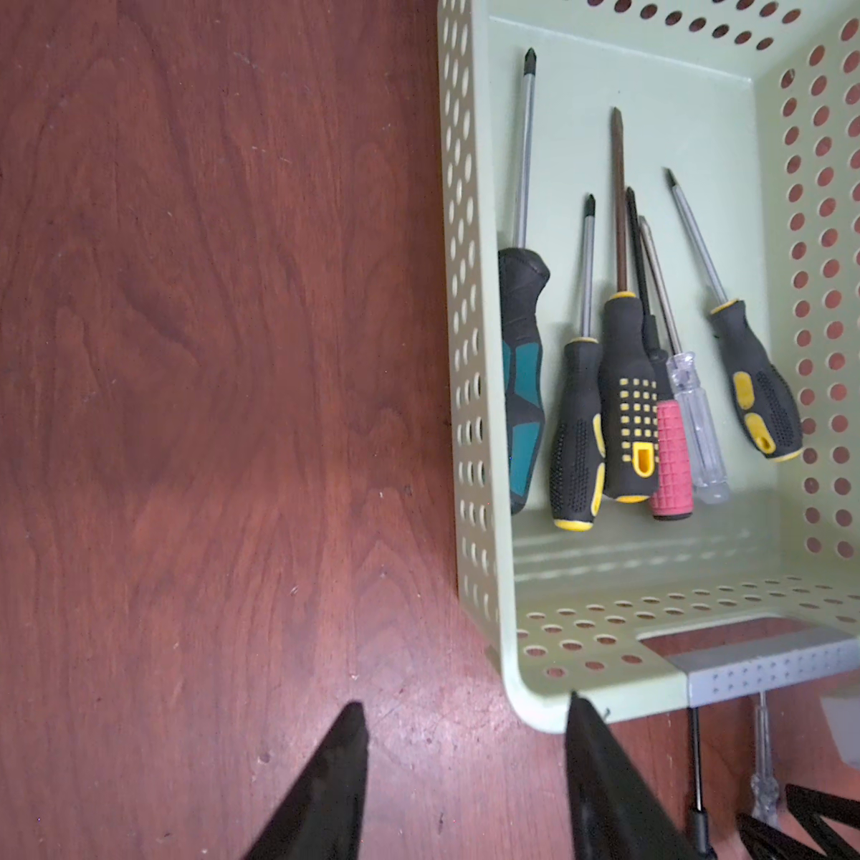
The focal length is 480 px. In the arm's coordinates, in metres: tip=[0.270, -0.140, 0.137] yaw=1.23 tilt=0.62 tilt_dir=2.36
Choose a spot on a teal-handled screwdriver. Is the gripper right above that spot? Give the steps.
Teal-handled screwdriver: pixel (522, 264)
Spot straight below the gripper: (392, 581)
Gap right in the picture ≈ 0.050 m
Gap up in the picture ≈ 0.130 m
Picture right, in the arm's axes = (cos(yaw), sin(yaw)) = (cos(1.23), sin(1.23)) = (0.334, 0.942)
Picture up, in the arm's axes = (-sin(yaw), cos(yaw)) = (-0.942, 0.334)
Move = gap right × picture right + gap up × picture up = 0.050 × (0.334, 0.942) + 0.130 × (-0.942, 0.334) = (-0.106, 0.091) m
New position = tip + move = (0.270, -0.140) + (-0.106, 0.091) = (0.164, -0.049) m
Distance to move = √((-0.106)² + 0.091²) = 0.140 m
Lined up (within 0.02 m)? 0.140 ≥ 0.02, so no
